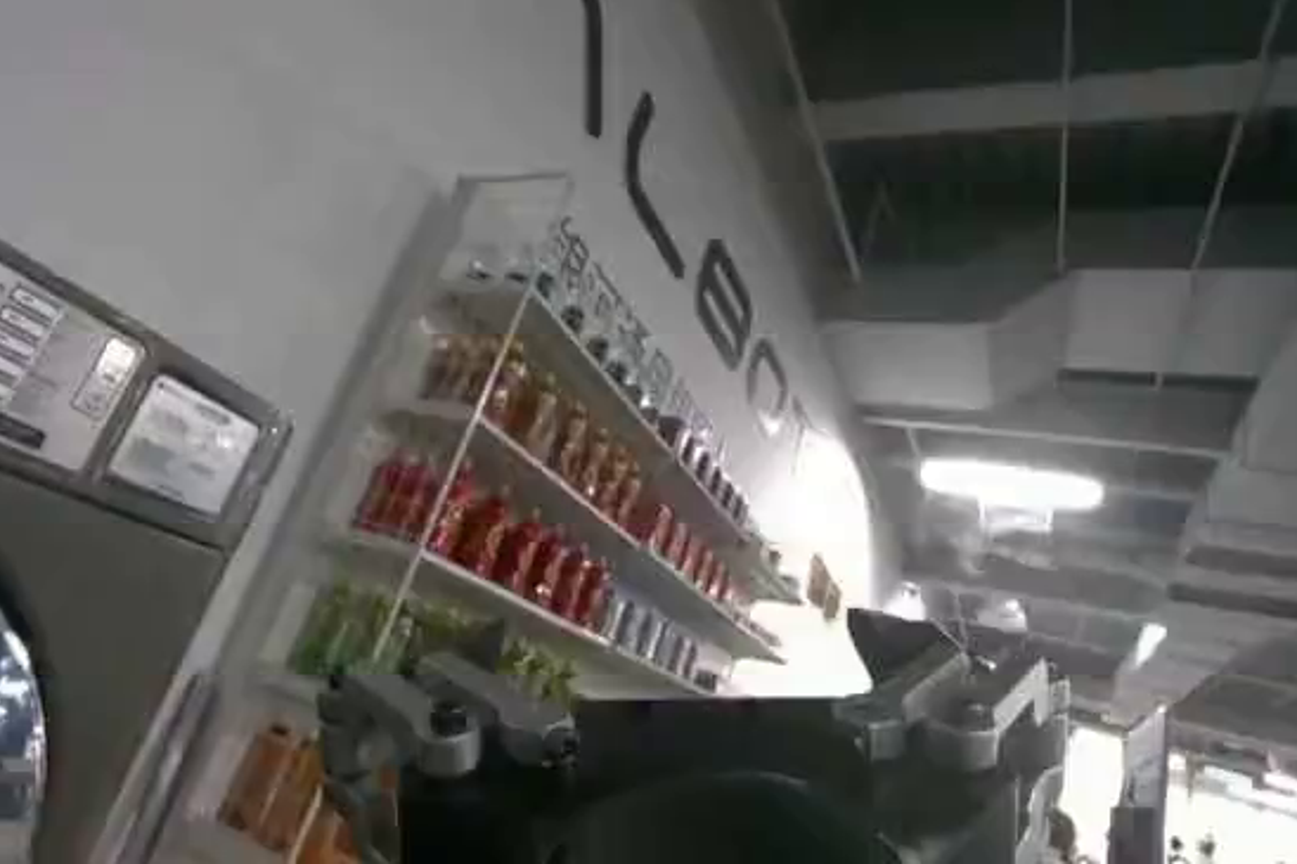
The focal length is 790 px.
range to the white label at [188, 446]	64 centimetres
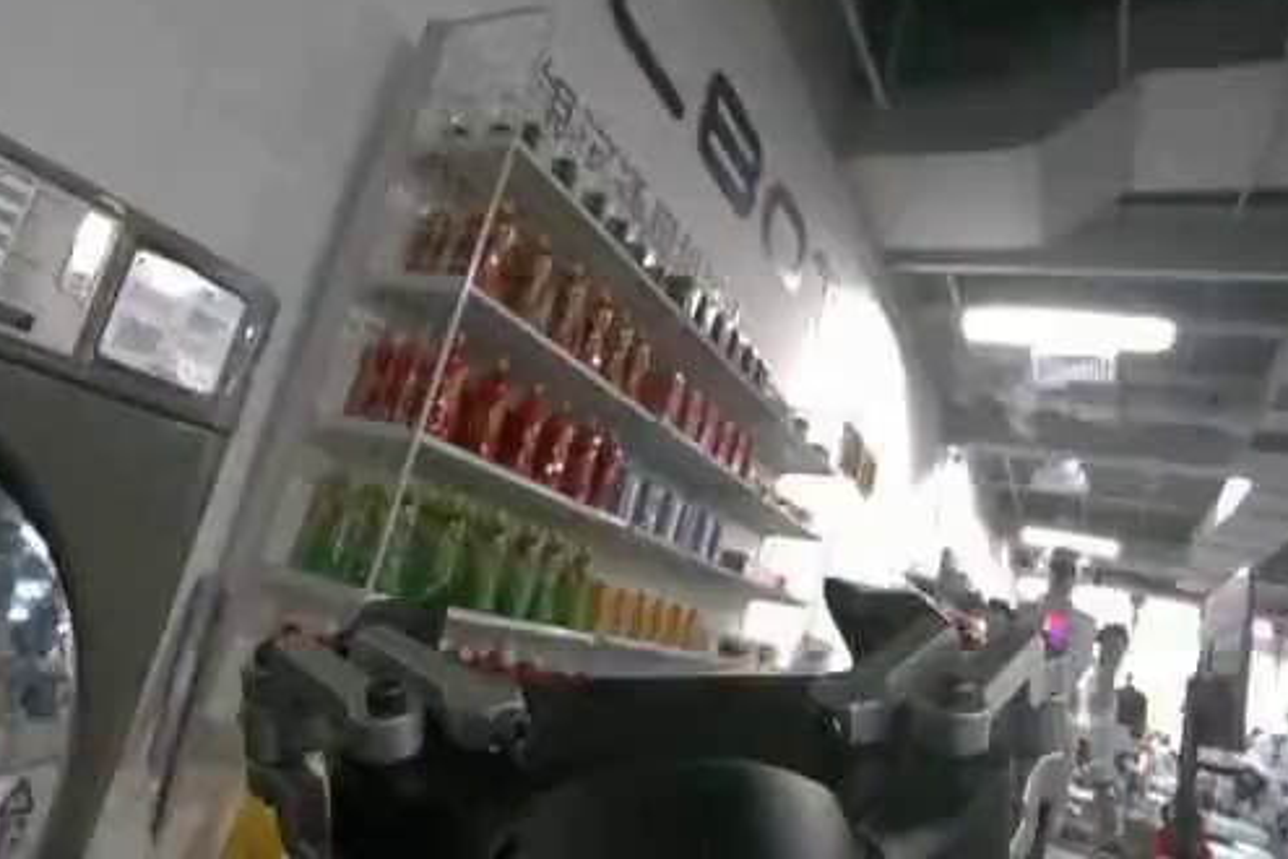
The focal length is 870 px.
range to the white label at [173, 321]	67 centimetres
